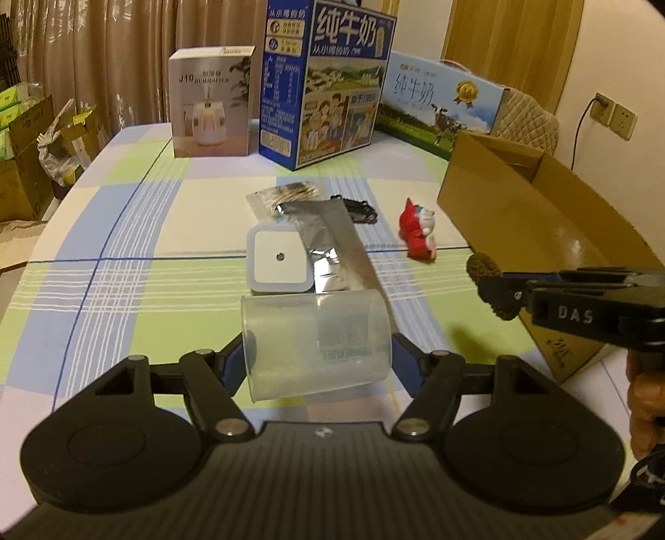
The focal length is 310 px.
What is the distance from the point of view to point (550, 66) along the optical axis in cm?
62.3

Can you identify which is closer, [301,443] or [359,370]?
[301,443]

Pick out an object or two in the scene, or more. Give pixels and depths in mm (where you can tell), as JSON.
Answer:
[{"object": "white square night light", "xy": [277, 260], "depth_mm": 288}, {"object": "clear plastic cup", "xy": [316, 337]}]

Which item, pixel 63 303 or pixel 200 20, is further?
pixel 200 20

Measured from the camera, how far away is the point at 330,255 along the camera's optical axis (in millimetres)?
274

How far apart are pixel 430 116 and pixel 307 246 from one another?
1.632 ft

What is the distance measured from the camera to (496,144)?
405mm

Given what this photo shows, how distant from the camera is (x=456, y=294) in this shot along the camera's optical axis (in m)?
0.331

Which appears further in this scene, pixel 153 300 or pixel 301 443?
pixel 153 300

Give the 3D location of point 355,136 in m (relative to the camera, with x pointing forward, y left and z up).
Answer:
(0.553, -0.060, 0.239)

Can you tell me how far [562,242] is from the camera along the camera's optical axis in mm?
240

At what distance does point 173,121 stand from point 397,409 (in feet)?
1.674

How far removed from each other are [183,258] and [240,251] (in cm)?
6.5

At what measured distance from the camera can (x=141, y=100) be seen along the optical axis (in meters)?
1.209

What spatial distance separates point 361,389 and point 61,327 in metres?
0.294

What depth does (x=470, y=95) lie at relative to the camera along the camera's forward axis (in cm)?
50.9

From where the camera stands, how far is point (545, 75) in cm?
64.7

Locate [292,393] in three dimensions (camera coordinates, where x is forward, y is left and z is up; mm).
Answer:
(130, 14, -58)
